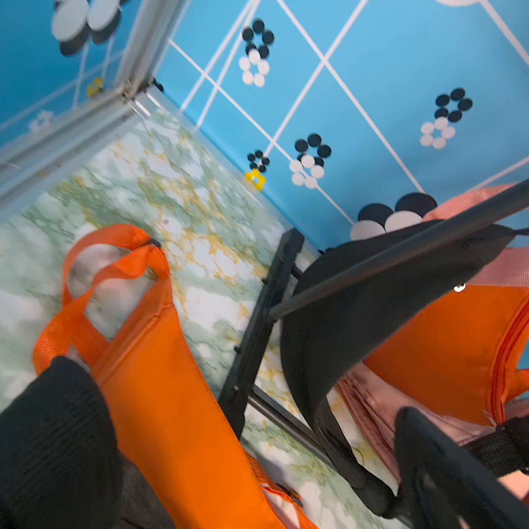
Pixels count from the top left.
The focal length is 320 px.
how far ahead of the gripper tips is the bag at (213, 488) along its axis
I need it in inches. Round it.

4 inches.

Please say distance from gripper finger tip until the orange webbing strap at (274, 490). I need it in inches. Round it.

12 inches.

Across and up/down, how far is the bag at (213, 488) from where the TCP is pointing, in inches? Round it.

1 inch to the left; 9 inches down.

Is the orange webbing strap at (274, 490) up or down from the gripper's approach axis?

Move the gripper down.

